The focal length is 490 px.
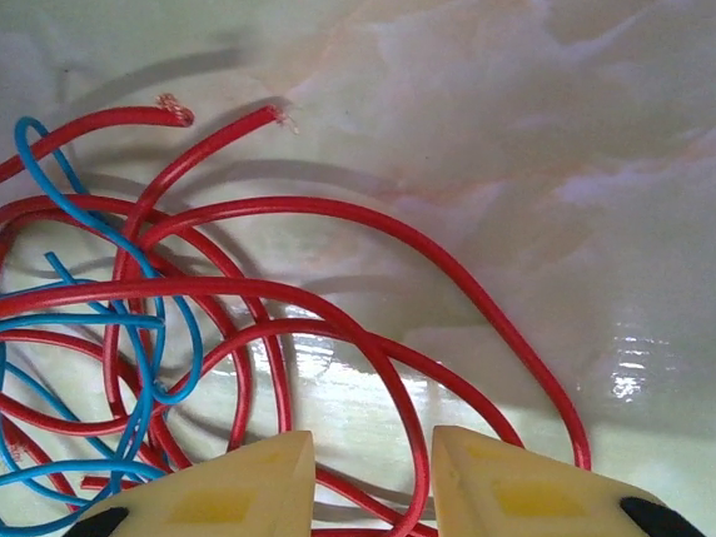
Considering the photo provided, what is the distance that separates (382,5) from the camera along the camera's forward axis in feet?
0.281

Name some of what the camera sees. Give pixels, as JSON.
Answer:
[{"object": "blue cable", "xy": [158, 343]}]

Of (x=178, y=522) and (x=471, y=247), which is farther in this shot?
(x=471, y=247)

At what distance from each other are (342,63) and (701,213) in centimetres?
6.9

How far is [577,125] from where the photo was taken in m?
0.084

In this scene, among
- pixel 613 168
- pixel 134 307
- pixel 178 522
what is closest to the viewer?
pixel 178 522

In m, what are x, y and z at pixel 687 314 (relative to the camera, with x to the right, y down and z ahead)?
(0.061, 0.009, 0.089)

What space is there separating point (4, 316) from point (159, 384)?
0.152 feet

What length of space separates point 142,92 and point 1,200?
0.053 metres

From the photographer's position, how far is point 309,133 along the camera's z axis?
9.7cm

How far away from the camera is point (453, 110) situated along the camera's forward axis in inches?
3.48

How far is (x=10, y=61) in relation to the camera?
10.9 centimetres

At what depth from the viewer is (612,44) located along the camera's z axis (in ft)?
0.257

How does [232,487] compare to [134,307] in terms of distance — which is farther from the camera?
[134,307]

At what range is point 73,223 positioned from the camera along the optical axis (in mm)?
117

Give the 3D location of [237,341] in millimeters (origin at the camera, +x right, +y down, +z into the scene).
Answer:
(-28, 17, 113)

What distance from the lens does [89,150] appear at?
112 mm
